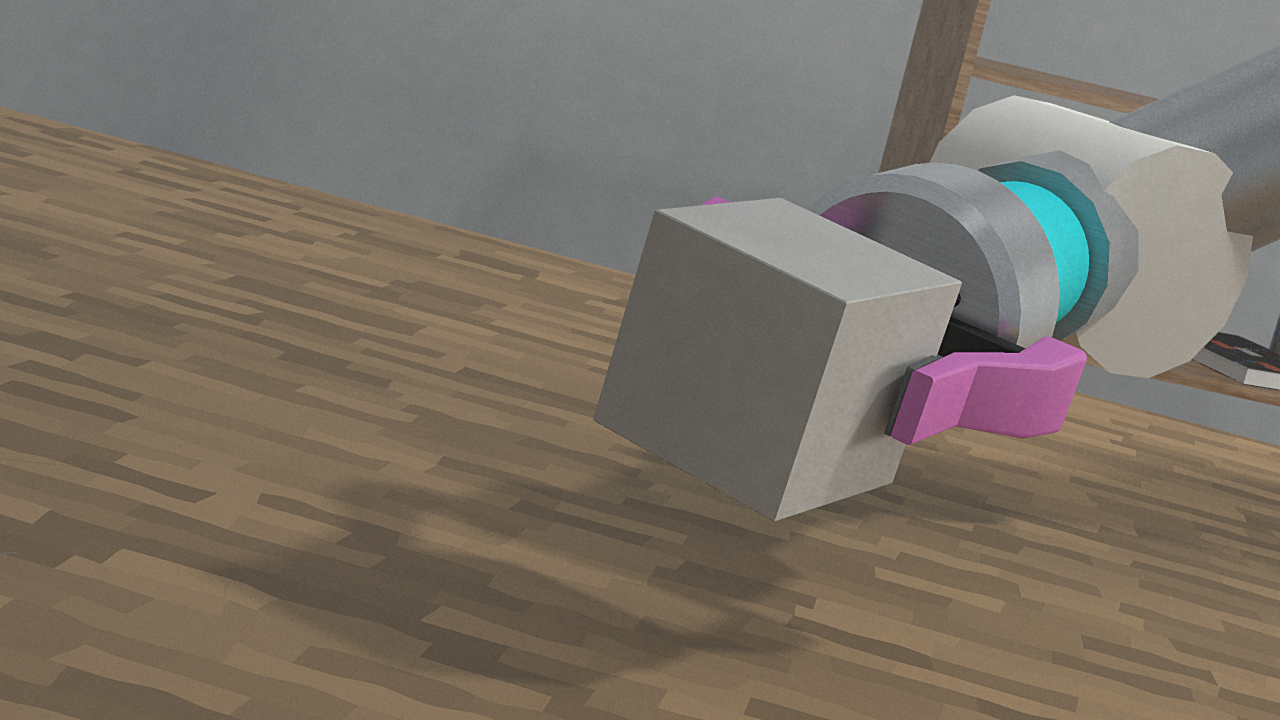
**Camera distance of the point at [146, 56]? [millimetres] No need to be exact. Don't use digits.**
Four thousand fourteen millimetres.

**Please determine whether the point at [719, 342] is closer to the camera than the point at [844, 166].**
Yes.

**Give the range difference of the point at [1110, 340] relative to the point at [816, 387]. [millimetres] No need to be exact. Don't use digits.**
Two hundred twenty-six millimetres.

**From the camera, how far is the block at [770, 352]? [millimetres] No need to be exact. Don't use digits.**
Five hundred four millimetres.

**How far does the camera sit from the point at [614, 506]? [millimetres] No need to be exact. Don't use digits.**
Six hundred sixty-seven millimetres.

**What's the z-distance of the point at [1064, 6] from the camera? [millimetres] No need to be exact. Don't use digits.**
Four thousand one hundred ten millimetres.

